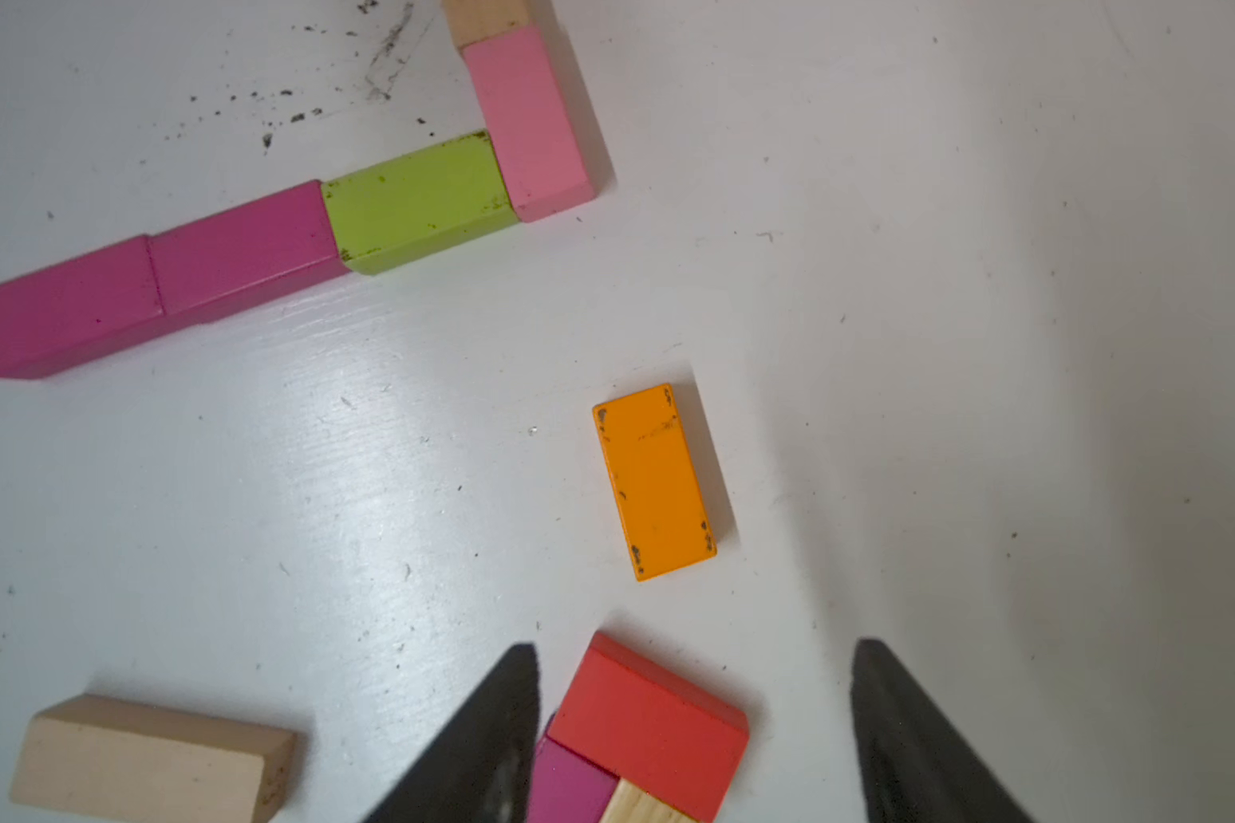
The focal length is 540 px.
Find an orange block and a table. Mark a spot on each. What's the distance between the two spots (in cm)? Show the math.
Orange block: pixel (653, 481), depth ≈ 18.4 cm
Table: pixel (1072, 320), depth ≈ 21.3 cm
Gap in the image plane ≈ 17.4 cm
Depth gap = 21.3 - 18.4 = 2.9 cm
Total distance = √(gap in the image plane² + depth gap²) = √(17.4² + 2.9²) = 17.6 cm
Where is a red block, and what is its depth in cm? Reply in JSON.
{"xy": [649, 724], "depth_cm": 17.8}
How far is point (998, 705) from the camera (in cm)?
19.8
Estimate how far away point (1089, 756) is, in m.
0.20
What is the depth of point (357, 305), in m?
0.20
